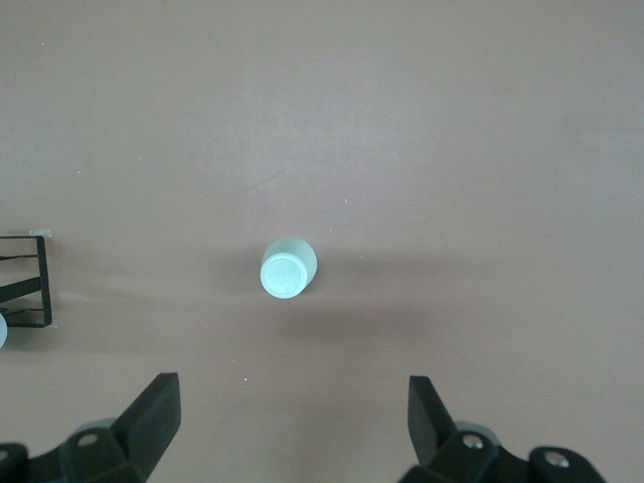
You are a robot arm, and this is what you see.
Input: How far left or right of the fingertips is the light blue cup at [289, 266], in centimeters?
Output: Looks like 2.8cm left.
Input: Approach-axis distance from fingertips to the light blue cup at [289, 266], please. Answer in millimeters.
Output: 295mm.
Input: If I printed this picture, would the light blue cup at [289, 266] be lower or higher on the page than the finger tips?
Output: The light blue cup at [289, 266] is higher in the picture.
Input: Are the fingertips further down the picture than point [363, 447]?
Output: No.
